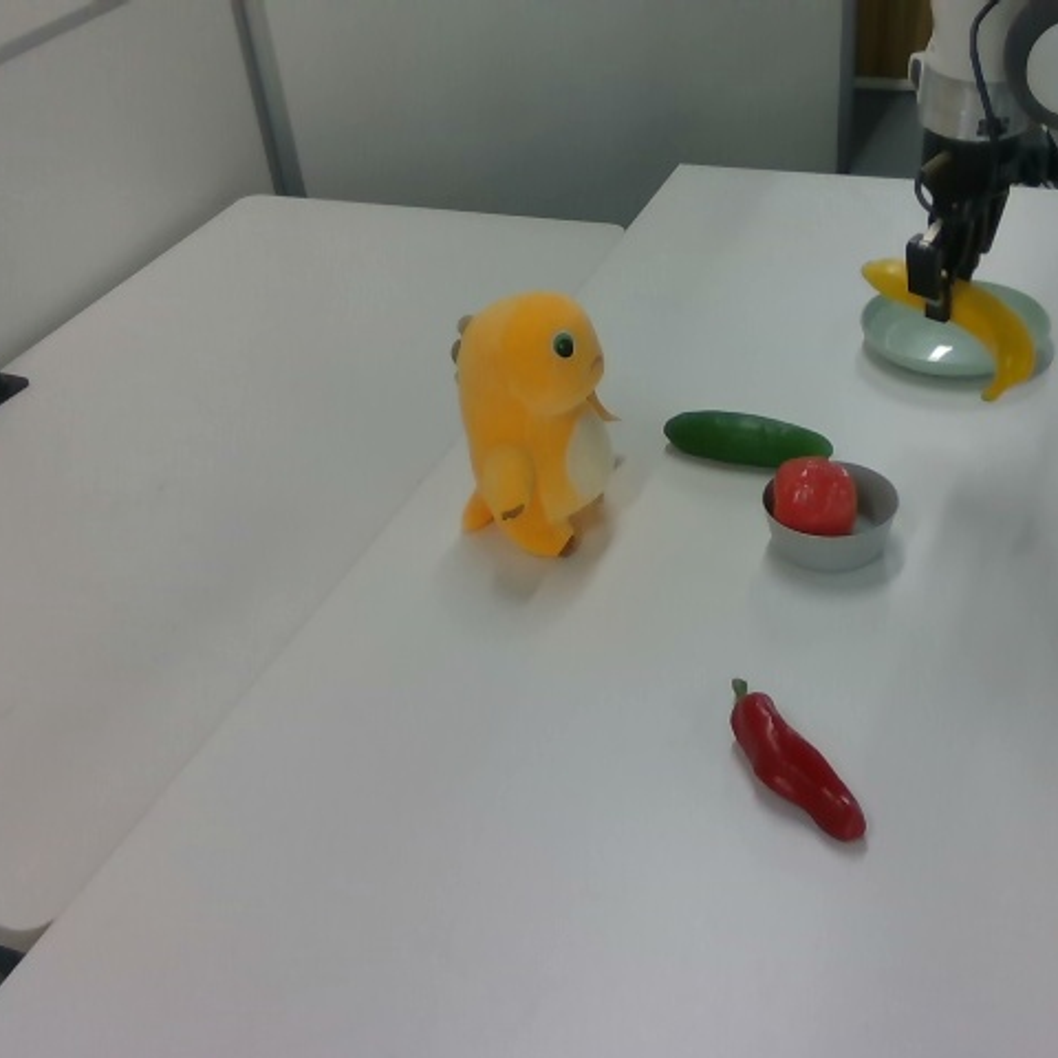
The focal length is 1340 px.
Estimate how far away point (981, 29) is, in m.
0.99
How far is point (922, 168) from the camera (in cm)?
110.4
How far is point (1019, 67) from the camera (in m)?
0.92
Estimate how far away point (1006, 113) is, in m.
1.03
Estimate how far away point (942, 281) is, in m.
1.13
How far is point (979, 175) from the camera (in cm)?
107.4
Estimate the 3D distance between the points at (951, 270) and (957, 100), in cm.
15.8
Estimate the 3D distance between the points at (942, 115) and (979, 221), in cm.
12.3
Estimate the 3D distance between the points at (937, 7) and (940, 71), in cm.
4.7
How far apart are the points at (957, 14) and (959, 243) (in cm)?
19.9
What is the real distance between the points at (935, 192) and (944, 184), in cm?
1.3
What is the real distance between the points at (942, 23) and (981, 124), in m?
0.08
